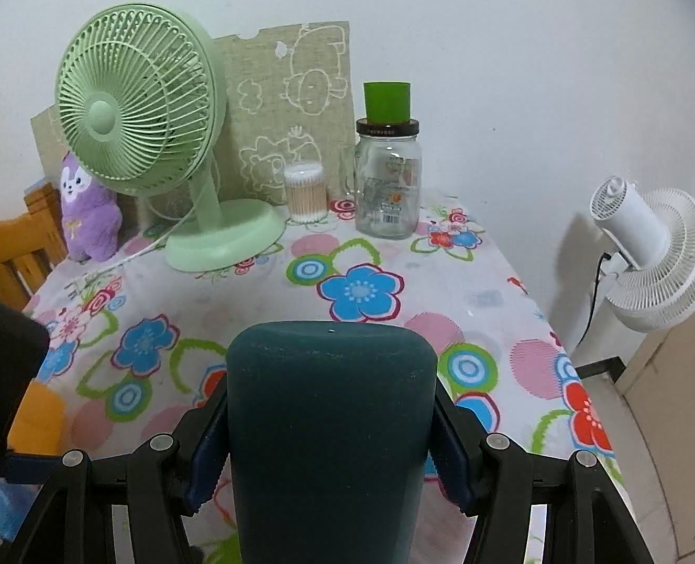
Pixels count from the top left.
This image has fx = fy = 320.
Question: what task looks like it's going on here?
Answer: holding or moving a dark teal object

Question: nearer the camera? the dark teal cup at (327, 456) or the cotton-swab jar at (305, 193)
Answer: The dark teal cup is nearer the lens.

Question: distance between the green fan at (143, 111) and the flowered tablecloth at (368, 294)? In cm, please.
Answer: About 27.6 cm.

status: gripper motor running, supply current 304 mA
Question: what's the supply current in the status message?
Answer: the supply current is 304 mA.

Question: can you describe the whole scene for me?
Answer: a black gripper is holding a dark teal object in front of a table with a bright floral cloth. on the table there's a light green fan, a purple plush toy, a container of cotton swabs and a glass jar with something green on top. a white fan is off to the right by a plain pale wall.

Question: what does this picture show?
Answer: a gripper holds a dark teal object over a flower-patterned table with a green fan, a plush toy and a glass jar toward the back.

